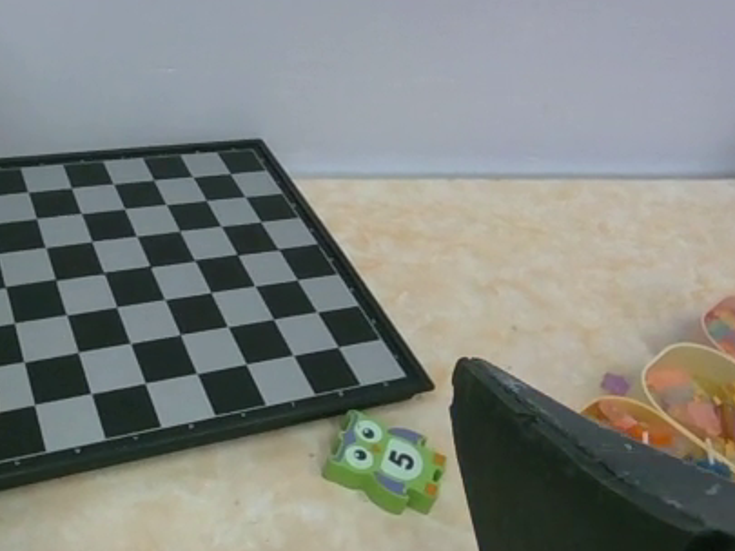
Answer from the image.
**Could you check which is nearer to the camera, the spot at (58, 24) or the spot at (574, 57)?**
The spot at (58, 24)

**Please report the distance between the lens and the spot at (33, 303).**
Roughly 0.513 m

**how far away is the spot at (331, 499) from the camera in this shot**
Roughly 0.492 m

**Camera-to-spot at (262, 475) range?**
Roughly 0.489 m

